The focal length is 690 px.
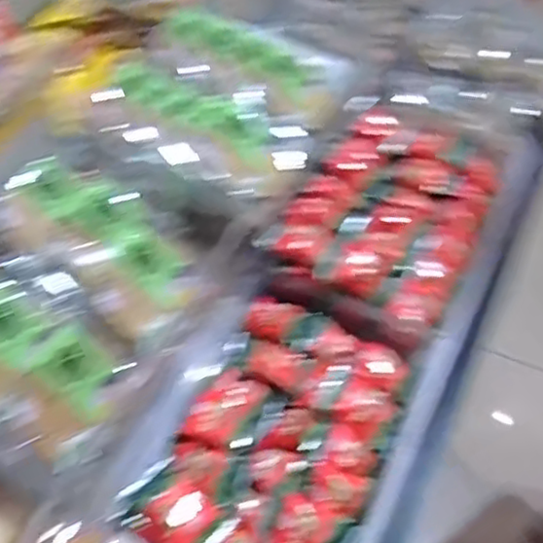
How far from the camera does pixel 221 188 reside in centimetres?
67.8

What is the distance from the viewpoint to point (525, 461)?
5.870 feet

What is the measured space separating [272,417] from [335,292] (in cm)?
14.8

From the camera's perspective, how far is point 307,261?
2.307 ft

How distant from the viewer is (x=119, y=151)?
2.204 ft

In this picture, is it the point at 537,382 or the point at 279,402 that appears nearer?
the point at 279,402

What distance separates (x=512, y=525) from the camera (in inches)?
55.62

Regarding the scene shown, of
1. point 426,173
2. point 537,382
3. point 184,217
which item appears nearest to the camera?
point 184,217

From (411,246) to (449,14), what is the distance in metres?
0.422

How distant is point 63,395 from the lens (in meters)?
0.522

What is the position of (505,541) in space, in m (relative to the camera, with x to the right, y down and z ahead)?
(0.472, 0.546, 1.394)

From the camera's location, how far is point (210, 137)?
0.693 meters

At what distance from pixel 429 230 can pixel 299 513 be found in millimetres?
353

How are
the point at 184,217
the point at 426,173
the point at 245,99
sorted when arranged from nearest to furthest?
the point at 184,217
the point at 245,99
the point at 426,173

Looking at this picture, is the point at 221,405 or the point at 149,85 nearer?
the point at 221,405

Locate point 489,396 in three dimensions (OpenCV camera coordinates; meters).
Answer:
(0.561, 0.323, 1.798)

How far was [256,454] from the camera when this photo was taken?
614 millimetres

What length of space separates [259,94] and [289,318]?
0.772 ft

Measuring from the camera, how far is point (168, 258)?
621 millimetres

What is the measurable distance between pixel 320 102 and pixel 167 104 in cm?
17.3

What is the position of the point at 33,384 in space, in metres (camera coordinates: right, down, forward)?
(-0.183, 0.087, 0.519)

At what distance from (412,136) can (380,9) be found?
268 millimetres

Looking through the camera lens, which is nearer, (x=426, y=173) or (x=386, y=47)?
(x=426, y=173)
